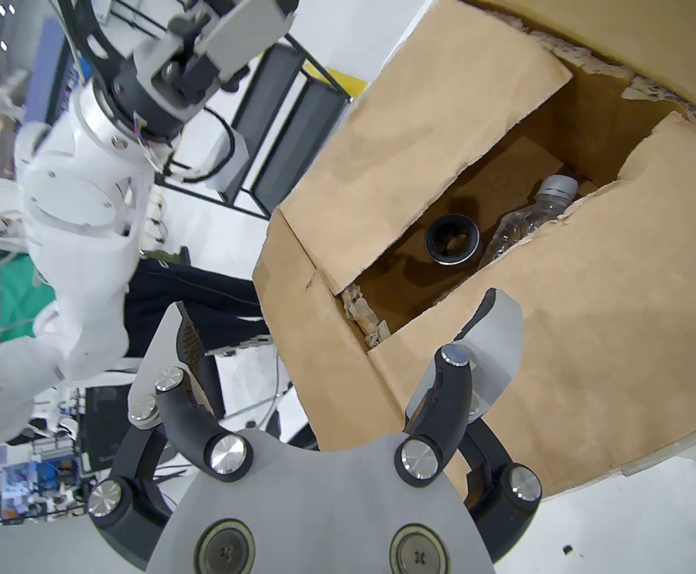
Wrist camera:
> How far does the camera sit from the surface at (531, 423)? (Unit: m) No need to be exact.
0.14 m
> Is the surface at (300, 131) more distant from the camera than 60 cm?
yes
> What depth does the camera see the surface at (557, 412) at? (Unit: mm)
130 mm
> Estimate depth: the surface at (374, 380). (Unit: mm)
201 mm
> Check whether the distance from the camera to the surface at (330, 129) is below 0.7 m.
no
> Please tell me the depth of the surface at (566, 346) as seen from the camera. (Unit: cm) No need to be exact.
13 cm
